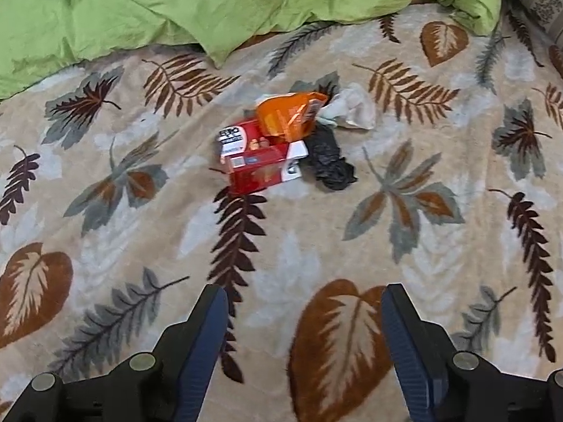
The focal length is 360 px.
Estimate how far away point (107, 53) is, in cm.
45.8
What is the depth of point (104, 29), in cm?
43.1
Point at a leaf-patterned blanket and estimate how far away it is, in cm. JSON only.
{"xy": [307, 254], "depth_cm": 38.1}
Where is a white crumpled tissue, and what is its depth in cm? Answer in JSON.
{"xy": [355, 107], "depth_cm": 43.8}
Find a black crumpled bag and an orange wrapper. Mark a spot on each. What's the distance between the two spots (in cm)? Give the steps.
Black crumpled bag: pixel (332, 159), depth ≈ 41.1 cm
Orange wrapper: pixel (288, 113), depth ≈ 38.5 cm
Gap across the image ≈ 6.9 cm
Depth gap = 41.1 - 38.5 = 2.6 cm
Distance = sqrt(gap across the image^2 + depth gap^2) = sqrt(6.9^2 + 2.6^2) = 7.4 cm
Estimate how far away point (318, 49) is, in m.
0.552
